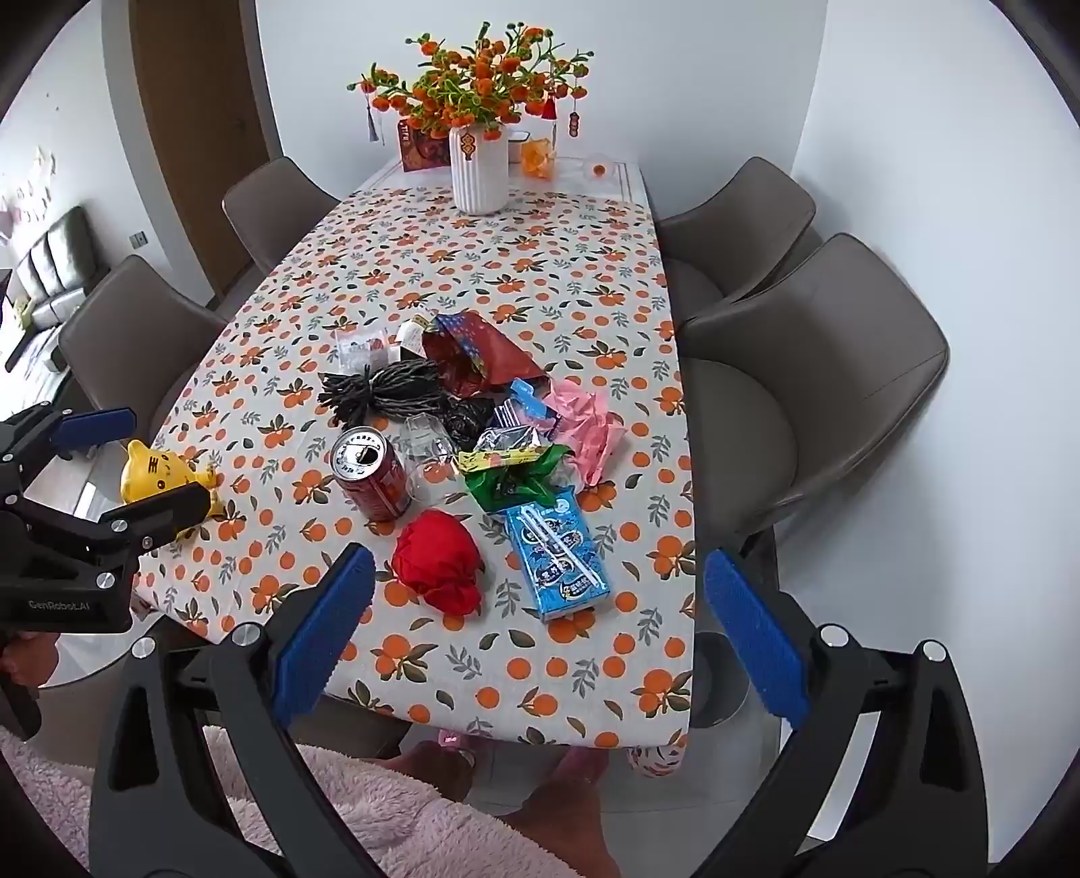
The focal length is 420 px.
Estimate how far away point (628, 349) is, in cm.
56.0
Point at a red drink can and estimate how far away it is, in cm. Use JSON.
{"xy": [372, 473], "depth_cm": 34.4}
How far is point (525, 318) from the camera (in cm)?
59.5
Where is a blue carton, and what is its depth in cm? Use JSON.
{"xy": [561, 554], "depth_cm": 35.6}
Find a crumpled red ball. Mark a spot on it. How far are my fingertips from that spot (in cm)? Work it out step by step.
Where the fingertips would meet: pixel (542, 549), depth ≈ 12.9 cm
Crumpled red ball: pixel (439, 561), depth ≈ 32.9 cm
Forward = object depth − fingertip depth = 32.9 − 12.9 = 20.0 cm
Right of the fingertips ≈ -8.4 cm
Down from the fingertips ≈ 6.9 cm
Distance = √(forward² + right² + down²) = √(20.0² + (-8.4)² + 6.9²) = 22.8 cm
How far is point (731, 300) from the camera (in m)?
0.89
